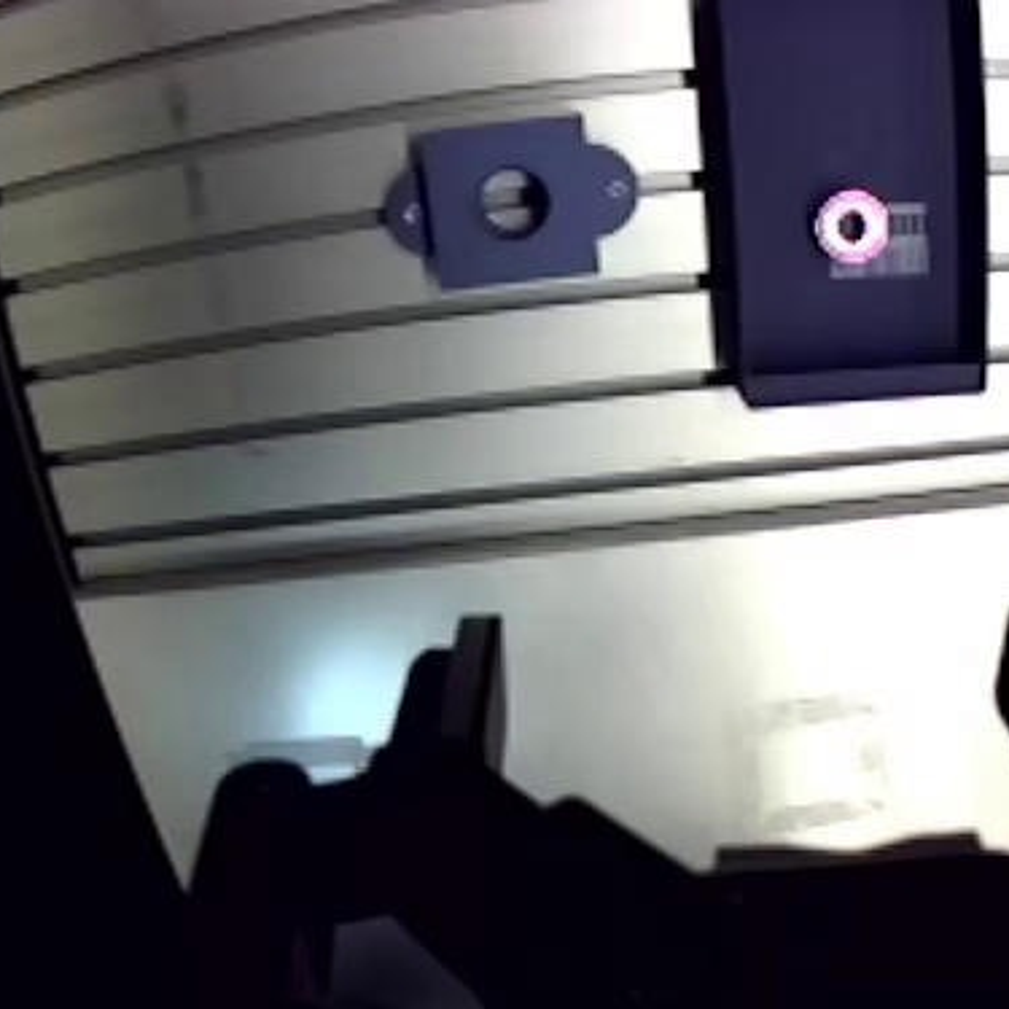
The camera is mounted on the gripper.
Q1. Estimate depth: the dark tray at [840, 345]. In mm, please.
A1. 499

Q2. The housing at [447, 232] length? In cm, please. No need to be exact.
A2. 12

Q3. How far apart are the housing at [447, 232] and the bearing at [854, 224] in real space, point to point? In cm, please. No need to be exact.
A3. 19

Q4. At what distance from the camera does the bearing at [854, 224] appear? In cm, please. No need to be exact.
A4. 48

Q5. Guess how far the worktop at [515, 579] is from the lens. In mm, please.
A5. 541

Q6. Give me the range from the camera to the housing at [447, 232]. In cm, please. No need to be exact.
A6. 46

